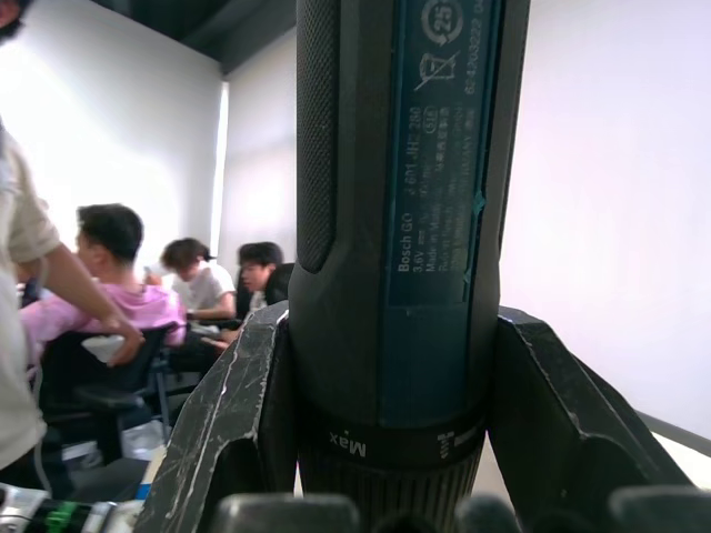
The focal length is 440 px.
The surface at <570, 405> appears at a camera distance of 6 cm.
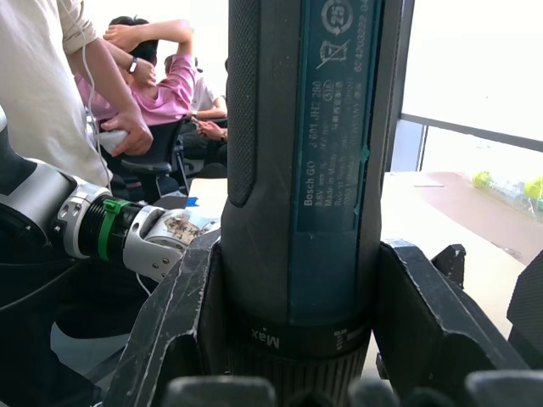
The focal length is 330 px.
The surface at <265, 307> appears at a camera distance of 7 cm.
